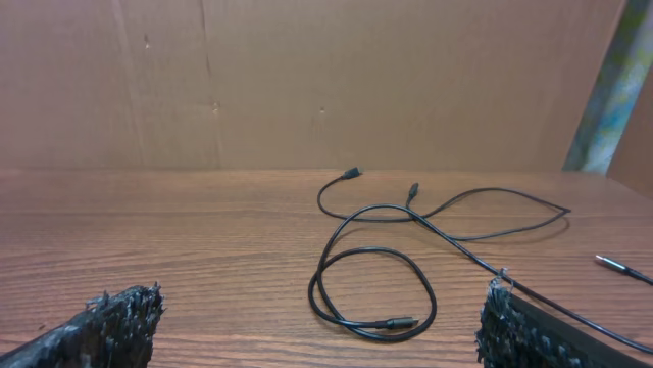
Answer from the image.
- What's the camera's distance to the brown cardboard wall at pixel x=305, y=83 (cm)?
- 57.1 centimeters.
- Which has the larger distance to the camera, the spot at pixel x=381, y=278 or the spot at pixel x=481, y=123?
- The spot at pixel x=481, y=123.
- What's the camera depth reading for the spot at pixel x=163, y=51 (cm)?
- 54.6 centimeters.
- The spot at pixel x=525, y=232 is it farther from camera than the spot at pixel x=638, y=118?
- No.
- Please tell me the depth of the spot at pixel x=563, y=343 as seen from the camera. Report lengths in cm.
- 6.5 centimeters.
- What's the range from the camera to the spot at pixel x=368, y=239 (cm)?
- 43.2 centimeters.
